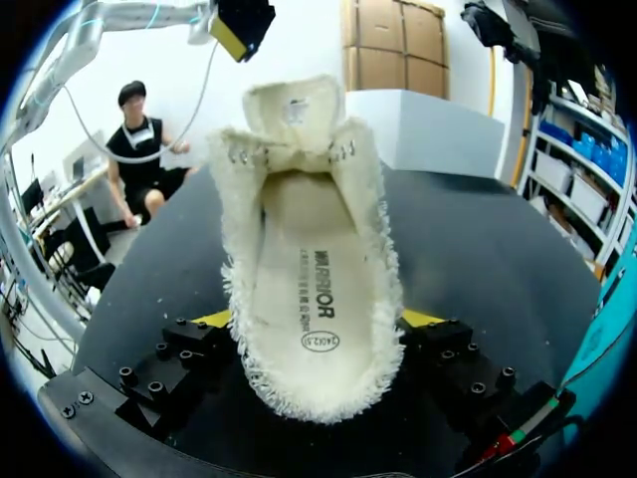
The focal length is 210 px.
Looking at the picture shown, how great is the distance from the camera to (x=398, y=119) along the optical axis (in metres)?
0.281

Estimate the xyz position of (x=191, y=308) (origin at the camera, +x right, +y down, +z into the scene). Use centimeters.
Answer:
(-8.9, 5.0, 12.2)

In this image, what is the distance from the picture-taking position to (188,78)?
37.95 inches

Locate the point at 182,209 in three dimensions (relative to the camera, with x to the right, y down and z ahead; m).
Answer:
(-0.184, -0.036, 0.241)

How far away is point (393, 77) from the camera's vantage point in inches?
41.31

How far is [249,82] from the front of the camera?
3.566 ft

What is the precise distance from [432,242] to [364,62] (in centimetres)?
140.2

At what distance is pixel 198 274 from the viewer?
0.148 m

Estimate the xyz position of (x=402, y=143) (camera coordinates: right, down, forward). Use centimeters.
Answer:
(13.7, -15.3, 30.7)

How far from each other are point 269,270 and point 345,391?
0.077 metres

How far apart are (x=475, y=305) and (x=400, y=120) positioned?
28.7 cm

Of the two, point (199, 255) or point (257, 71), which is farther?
point (257, 71)

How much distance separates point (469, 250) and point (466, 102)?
70.73 inches

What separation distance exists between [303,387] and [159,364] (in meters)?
0.057

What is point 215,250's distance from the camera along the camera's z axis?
0.172 m

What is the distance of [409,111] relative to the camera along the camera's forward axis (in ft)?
0.890

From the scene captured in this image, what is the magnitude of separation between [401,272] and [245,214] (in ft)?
0.380

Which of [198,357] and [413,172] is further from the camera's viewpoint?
[413,172]

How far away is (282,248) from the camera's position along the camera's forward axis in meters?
0.130

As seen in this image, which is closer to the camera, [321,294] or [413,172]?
[321,294]

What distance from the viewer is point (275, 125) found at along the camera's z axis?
14.1 centimetres

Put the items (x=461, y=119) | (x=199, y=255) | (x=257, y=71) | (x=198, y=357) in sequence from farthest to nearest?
(x=257, y=71)
(x=461, y=119)
(x=199, y=255)
(x=198, y=357)

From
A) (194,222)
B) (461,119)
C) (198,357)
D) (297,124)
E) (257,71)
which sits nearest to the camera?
(198,357)
